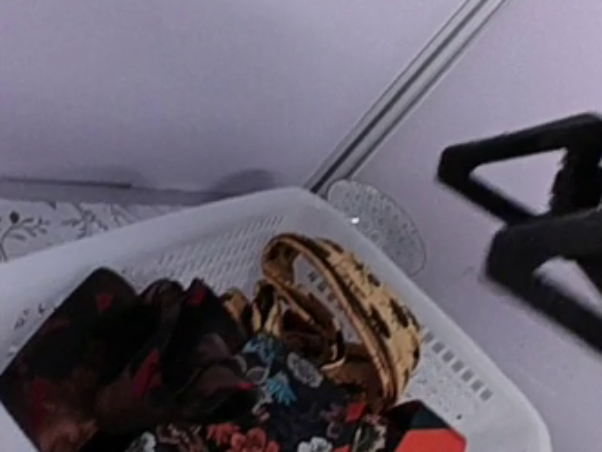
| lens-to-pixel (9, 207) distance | 379 millimeters |
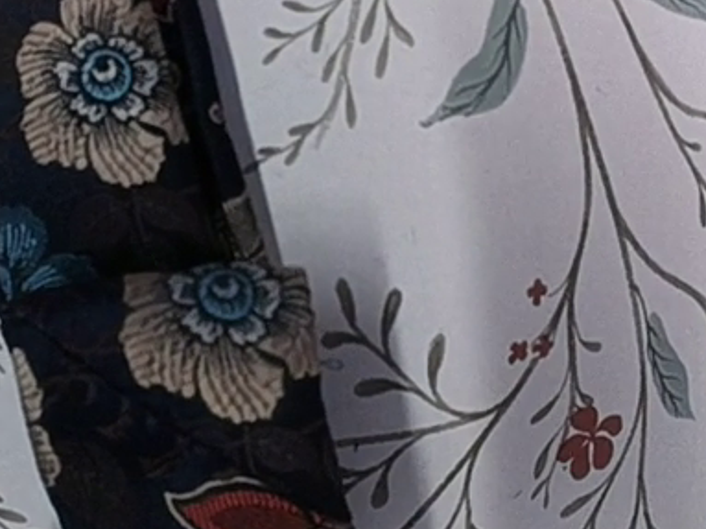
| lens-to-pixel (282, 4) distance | 87 millimeters |
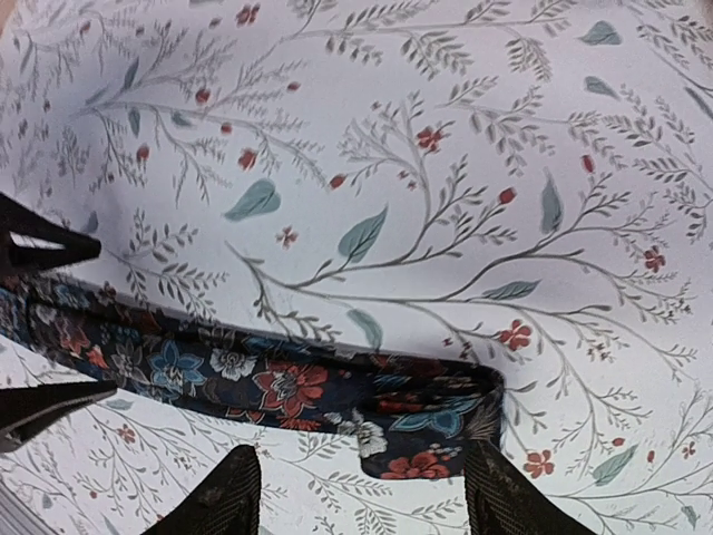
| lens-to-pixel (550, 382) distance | 170 millimeters |
